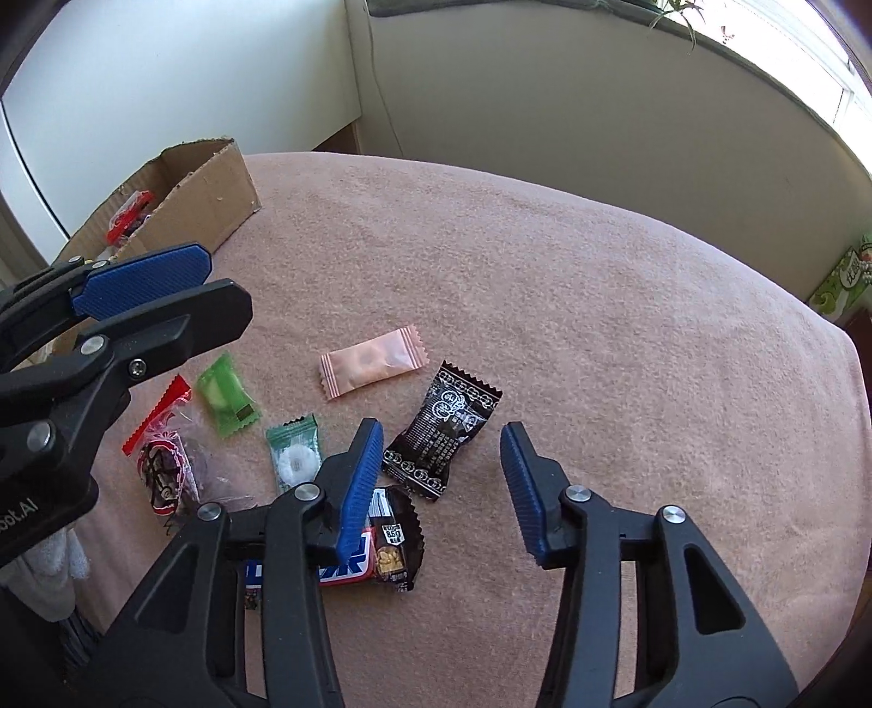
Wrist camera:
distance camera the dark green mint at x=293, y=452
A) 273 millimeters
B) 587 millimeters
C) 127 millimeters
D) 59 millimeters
C
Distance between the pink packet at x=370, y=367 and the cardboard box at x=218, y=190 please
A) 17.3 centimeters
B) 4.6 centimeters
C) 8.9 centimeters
A
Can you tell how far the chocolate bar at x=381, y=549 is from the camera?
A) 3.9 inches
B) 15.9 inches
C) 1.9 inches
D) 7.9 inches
A
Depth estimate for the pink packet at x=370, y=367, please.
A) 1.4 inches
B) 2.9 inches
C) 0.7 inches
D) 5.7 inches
D
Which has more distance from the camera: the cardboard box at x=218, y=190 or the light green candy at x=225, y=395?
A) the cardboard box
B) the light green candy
A
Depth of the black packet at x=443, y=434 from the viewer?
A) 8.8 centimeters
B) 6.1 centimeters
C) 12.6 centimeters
C
